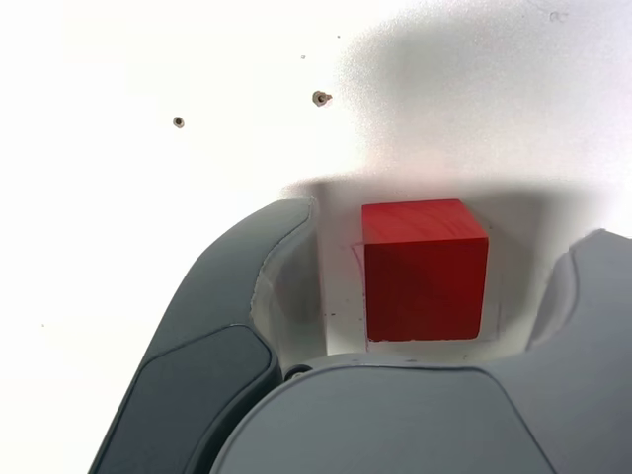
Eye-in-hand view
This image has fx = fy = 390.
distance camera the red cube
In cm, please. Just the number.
12.8
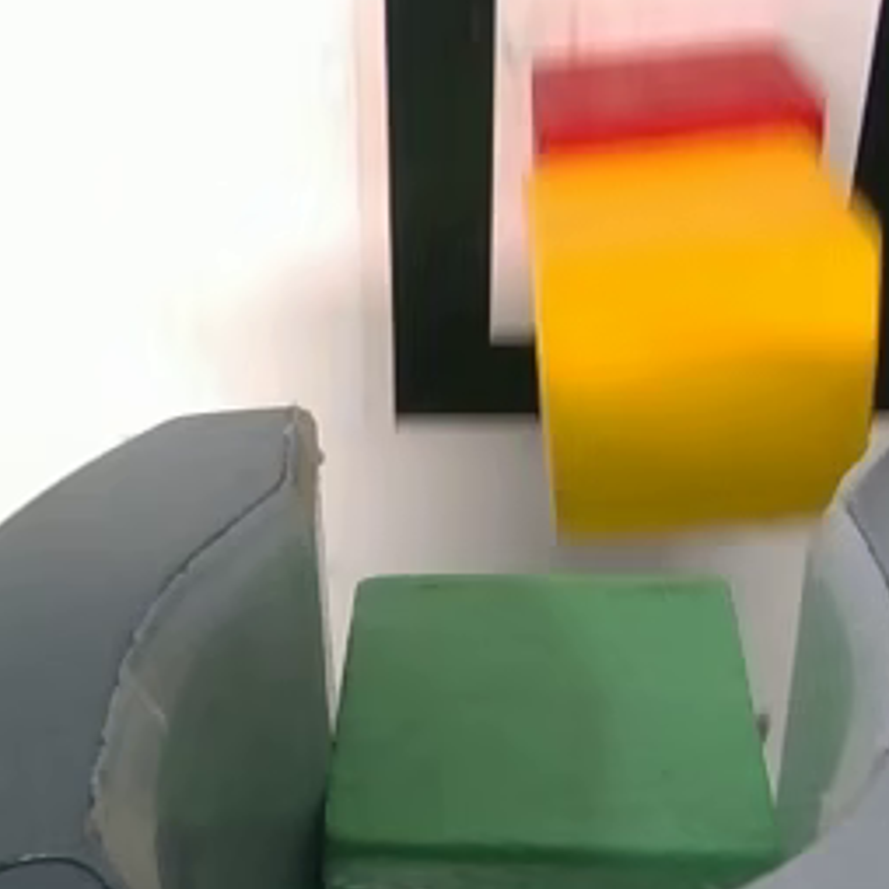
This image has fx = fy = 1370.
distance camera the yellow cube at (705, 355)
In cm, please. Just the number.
16.3
